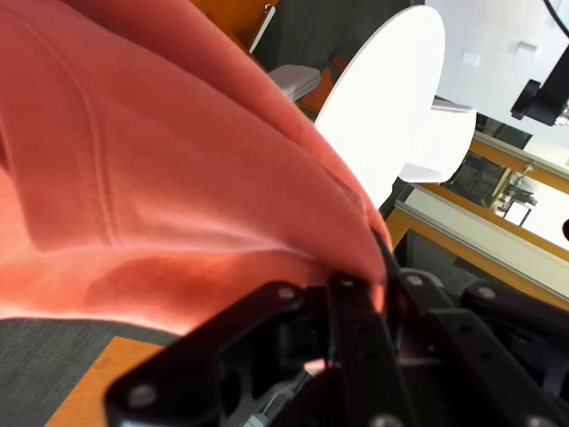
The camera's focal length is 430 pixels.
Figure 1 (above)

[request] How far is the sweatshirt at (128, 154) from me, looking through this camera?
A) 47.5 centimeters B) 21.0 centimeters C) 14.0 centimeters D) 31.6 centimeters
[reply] C
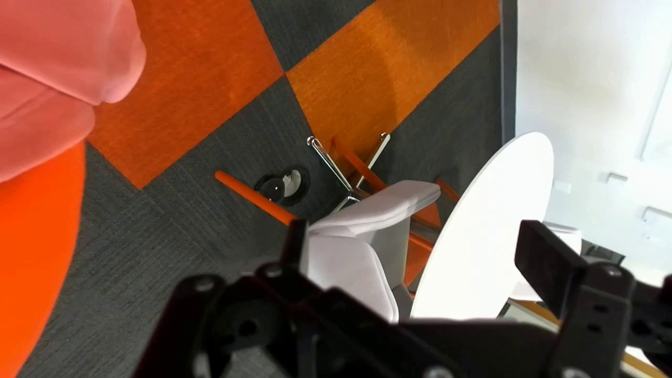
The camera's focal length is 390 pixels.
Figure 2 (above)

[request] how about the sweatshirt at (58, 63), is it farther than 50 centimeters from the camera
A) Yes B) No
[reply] B
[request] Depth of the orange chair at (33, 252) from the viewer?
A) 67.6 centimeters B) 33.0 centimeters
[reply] B
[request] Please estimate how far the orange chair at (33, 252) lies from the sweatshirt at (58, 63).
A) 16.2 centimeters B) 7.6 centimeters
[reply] A
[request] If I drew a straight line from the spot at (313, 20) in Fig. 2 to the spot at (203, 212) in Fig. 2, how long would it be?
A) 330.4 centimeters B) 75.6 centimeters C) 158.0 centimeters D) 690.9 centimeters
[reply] B
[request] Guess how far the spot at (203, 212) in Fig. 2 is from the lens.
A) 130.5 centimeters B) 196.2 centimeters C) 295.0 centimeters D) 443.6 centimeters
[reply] A
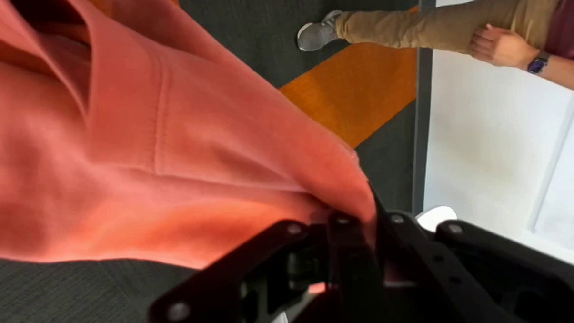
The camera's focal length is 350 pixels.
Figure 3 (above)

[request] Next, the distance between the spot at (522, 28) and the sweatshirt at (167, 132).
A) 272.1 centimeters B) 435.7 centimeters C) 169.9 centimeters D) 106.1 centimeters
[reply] D
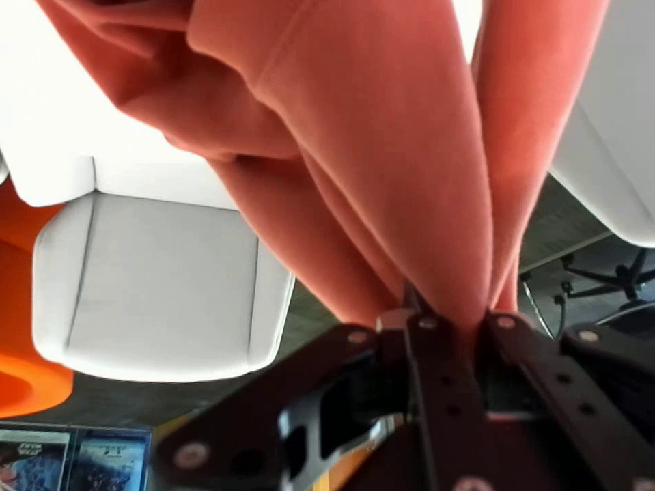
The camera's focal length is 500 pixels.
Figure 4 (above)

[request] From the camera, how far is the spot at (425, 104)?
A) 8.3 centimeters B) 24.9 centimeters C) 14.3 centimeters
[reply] C
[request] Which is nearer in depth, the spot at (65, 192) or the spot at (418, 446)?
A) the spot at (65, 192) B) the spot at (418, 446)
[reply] B
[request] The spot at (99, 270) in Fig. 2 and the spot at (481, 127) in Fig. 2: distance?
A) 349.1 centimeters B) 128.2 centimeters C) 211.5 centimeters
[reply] C
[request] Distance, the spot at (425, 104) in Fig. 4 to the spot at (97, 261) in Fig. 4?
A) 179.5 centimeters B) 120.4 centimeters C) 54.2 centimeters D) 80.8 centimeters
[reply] B
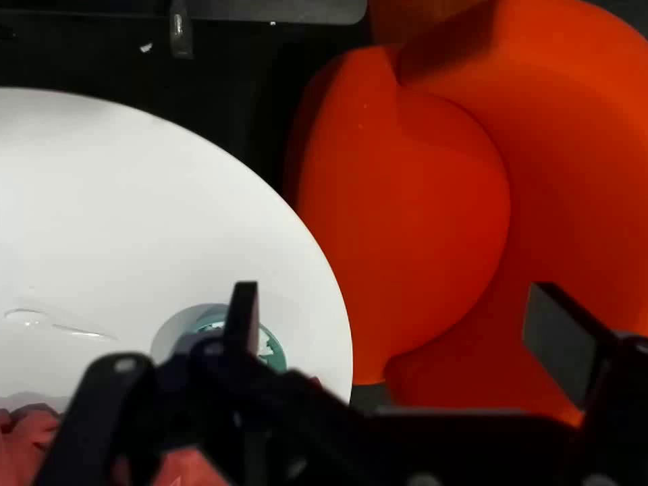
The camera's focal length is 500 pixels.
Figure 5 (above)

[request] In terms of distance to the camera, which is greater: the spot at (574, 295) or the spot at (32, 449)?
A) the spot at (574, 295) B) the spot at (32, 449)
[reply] A
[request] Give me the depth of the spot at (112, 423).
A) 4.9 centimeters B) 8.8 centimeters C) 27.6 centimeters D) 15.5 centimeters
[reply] B
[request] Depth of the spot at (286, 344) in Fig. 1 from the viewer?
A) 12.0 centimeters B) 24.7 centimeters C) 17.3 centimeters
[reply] A
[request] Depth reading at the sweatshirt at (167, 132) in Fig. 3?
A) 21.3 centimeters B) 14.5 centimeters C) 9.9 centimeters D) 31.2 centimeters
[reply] B
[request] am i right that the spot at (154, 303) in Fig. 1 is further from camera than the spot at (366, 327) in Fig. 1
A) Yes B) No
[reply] A
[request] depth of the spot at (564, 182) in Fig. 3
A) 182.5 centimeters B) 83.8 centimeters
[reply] A
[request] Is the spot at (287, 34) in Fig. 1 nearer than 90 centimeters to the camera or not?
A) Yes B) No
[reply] B
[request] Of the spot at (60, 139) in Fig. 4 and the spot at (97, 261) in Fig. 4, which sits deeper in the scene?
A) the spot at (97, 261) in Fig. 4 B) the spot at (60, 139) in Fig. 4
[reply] A
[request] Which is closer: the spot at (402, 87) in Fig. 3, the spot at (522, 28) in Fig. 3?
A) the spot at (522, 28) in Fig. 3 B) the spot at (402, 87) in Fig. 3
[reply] A
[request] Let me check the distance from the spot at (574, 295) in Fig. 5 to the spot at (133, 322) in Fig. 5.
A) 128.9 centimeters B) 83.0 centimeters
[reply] B
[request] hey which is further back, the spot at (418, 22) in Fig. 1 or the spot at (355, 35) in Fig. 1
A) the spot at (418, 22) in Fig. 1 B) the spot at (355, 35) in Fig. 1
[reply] B
